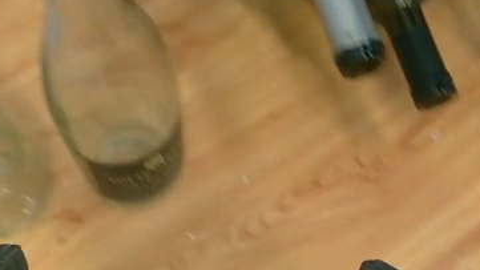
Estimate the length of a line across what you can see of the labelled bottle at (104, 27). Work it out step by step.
Actual size ≈ 5.8 cm
Edges: (44, 39), (151, 18)
Size in pixels = √((151 - 44)² + (39 - 18)²) = 109 px
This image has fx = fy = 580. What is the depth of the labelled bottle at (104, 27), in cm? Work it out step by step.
Depth = focal length × actual size / size in pixels = 580 × 5.8 / 109 = 30.9 cm
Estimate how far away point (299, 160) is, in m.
0.476
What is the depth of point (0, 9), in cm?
53.3
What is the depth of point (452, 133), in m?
0.481
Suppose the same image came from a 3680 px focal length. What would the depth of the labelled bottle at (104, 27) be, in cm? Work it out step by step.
Depth = focal length × actual size / size in pixels = 3680 × 5.8 / 109 = 195.8 cm
